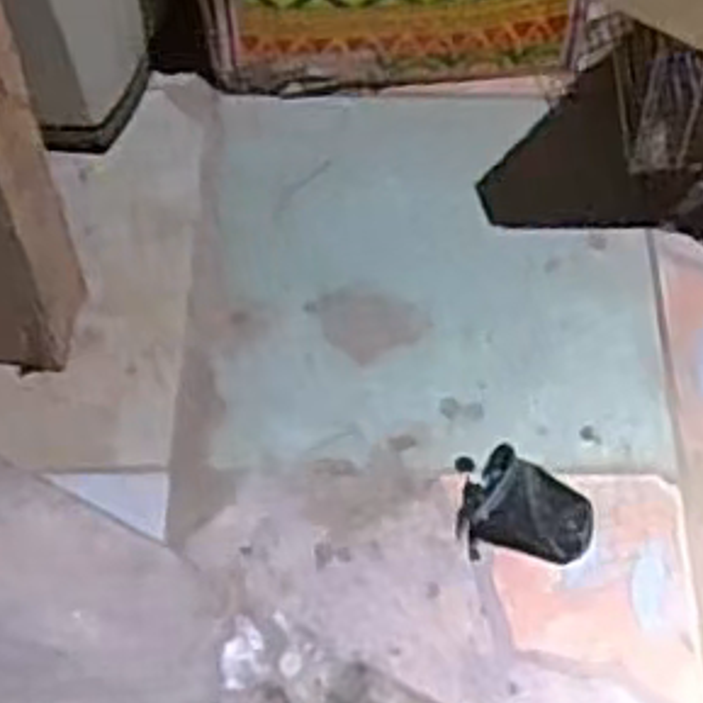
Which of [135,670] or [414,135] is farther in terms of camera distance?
[414,135]

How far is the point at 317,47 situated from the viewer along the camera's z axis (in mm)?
1196

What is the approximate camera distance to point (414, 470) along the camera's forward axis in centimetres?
106.9

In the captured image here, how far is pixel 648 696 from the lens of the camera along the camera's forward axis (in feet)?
3.175

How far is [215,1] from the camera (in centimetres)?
114.2

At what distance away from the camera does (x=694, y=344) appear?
44.06 inches

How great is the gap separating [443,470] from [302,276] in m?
0.218

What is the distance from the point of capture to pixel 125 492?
1057mm

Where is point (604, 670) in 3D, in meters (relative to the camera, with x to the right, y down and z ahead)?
(0.186, 0.234, 0.981)

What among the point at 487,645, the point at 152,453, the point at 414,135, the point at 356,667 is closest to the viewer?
the point at 356,667

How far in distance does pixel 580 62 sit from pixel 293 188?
299 millimetres

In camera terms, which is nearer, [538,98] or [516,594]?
[516,594]

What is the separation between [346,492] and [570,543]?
7.03 inches

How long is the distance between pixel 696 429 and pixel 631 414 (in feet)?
0.179

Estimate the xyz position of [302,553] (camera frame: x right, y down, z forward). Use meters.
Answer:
(-0.036, 0.154, 1.036)

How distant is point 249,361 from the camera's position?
1121 millimetres

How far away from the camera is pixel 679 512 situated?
104.5 cm

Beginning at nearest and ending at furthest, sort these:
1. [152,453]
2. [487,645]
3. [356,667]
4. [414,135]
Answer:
1. [356,667]
2. [487,645]
3. [152,453]
4. [414,135]

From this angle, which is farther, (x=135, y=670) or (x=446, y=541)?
(x=446, y=541)

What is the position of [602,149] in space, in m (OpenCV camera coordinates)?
(0.216, -0.174, 1.146)

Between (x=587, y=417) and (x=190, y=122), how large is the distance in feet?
1.464

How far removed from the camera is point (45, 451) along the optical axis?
108.2 centimetres

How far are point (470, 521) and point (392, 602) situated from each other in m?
0.086
